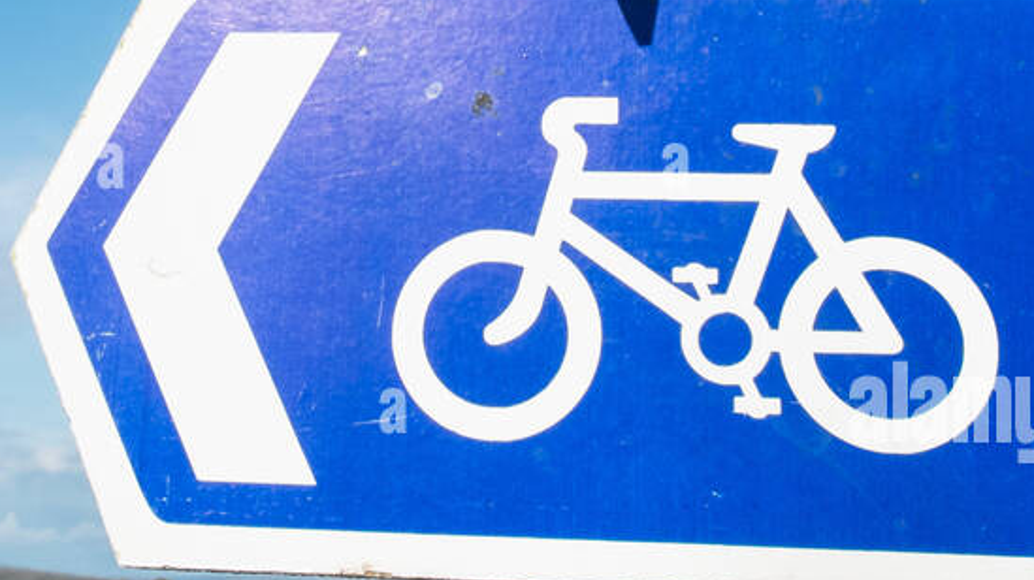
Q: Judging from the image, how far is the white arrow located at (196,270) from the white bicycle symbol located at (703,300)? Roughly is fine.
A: Just about 0.14 m.
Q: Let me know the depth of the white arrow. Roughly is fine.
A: 0.57 m from the camera.
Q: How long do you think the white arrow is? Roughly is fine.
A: It's 0.12 m long.
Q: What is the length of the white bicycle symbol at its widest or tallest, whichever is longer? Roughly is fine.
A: I make the white bicycle symbol about 0.15 m.
